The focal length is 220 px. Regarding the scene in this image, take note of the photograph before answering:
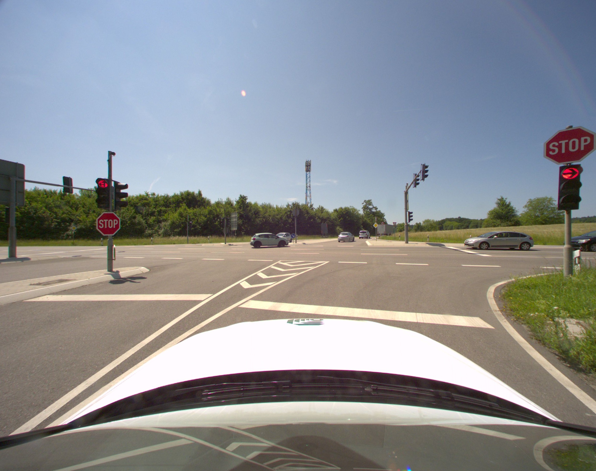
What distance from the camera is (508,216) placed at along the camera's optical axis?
67.2 metres

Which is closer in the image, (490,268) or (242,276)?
(242,276)

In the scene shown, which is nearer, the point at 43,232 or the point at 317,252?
the point at 317,252

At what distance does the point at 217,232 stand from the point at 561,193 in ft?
171

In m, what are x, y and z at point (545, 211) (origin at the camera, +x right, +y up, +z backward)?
(85.02, 7.85, -77.77)

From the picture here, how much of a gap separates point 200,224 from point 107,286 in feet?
150

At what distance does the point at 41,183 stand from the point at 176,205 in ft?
130

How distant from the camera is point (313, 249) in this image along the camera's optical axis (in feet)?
64.7

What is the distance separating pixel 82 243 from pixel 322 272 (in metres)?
43.7

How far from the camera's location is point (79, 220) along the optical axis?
144 ft

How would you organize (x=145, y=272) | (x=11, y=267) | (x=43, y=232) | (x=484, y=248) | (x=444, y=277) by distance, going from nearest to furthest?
(x=444, y=277) < (x=145, y=272) < (x=11, y=267) < (x=484, y=248) < (x=43, y=232)

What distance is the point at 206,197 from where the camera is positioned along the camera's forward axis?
59619 mm

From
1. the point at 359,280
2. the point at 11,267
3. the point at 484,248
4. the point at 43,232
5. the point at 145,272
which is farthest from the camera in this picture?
the point at 43,232

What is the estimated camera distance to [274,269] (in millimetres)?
9642

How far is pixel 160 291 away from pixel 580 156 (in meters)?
11.6

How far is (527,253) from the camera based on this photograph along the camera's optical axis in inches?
581

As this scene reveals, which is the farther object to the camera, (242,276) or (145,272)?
(145,272)

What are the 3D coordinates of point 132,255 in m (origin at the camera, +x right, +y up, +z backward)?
(-13.36, -1.62, -17.51)

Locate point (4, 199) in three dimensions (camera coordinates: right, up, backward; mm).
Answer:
(-20228, 2309, -15143)

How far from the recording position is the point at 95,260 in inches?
563

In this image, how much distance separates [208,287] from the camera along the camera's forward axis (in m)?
6.47

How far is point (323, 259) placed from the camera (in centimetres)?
1332

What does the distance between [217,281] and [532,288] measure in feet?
28.6
